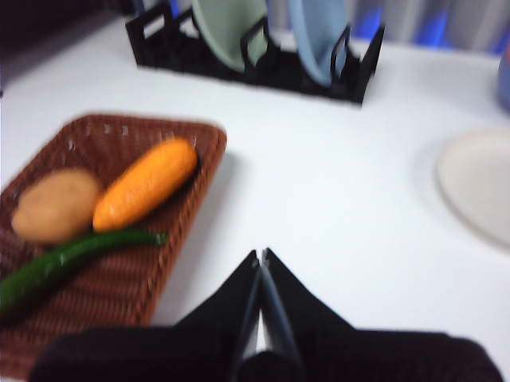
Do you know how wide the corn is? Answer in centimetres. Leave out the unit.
4.6
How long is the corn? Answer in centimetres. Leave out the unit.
13.0
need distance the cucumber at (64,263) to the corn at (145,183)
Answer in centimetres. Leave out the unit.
9.6
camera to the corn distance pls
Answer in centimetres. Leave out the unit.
34.2
